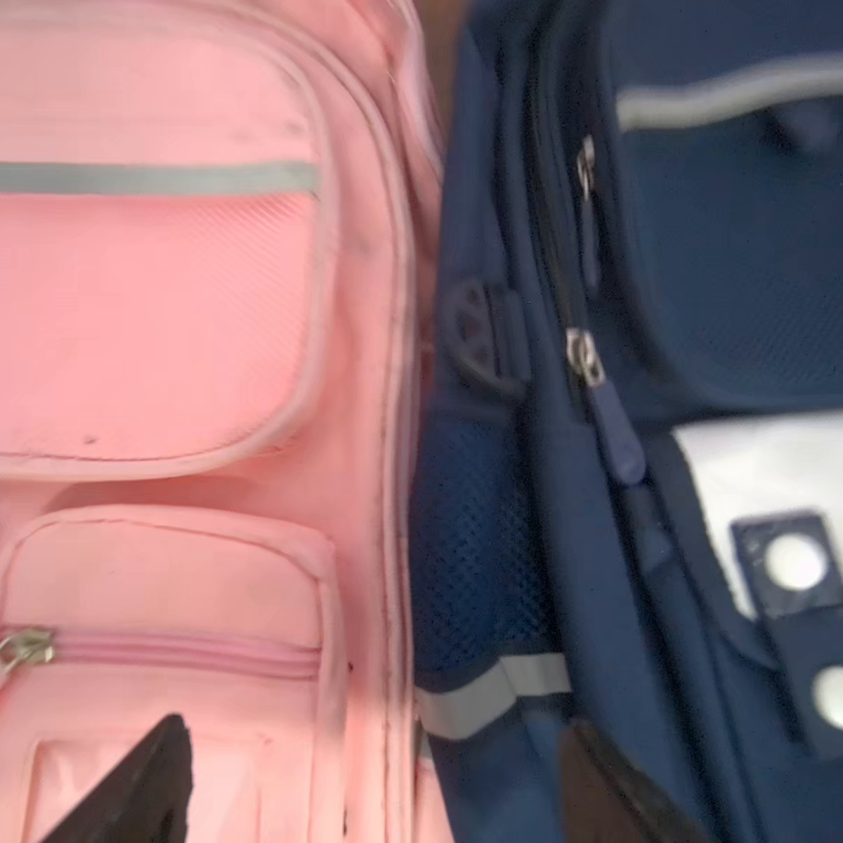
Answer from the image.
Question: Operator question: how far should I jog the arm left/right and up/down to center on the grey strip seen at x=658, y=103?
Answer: Right: 10.4 cm; up: 10.9 cm.

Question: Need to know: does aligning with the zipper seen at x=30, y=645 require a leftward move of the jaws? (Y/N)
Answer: Y.

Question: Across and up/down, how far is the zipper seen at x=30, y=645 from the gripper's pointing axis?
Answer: Left: 10.6 cm; down: 3.5 cm.

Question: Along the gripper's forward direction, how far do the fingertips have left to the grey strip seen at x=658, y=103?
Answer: 13.6 cm.

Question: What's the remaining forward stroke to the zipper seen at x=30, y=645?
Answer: 4.1 cm.

